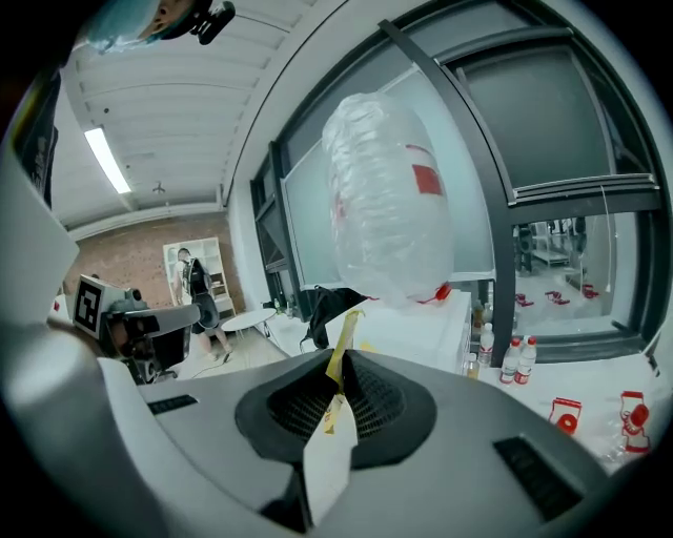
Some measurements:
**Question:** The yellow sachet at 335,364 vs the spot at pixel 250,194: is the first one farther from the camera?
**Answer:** No

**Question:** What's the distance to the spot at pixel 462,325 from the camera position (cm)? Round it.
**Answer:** 24 centimetres

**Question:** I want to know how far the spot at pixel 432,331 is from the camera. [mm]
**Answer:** 251 millimetres

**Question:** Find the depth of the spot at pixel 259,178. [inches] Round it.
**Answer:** 93 inches

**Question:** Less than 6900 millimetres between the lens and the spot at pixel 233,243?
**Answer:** Yes

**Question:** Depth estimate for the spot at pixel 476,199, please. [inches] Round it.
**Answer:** 22 inches

